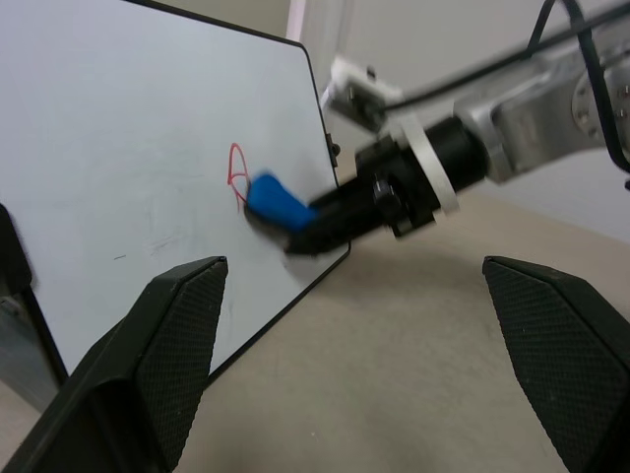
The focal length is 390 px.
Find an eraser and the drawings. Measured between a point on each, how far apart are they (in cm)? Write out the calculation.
Eraser: at (278, 204), depth ≈ 25.1 cm
Drawings: at (237, 170), depth ≈ 24.6 cm
Gap across the image ≈ 3.3 cm
Depth gap = 25.1 - 24.6 = 0.5 cm
Straight-line distance = √(gap across the image² + depth gap²) = √(3.3² + 0.5²) = 3.3 cm
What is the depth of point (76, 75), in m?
0.163
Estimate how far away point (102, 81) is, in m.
0.174
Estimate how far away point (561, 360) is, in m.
0.072
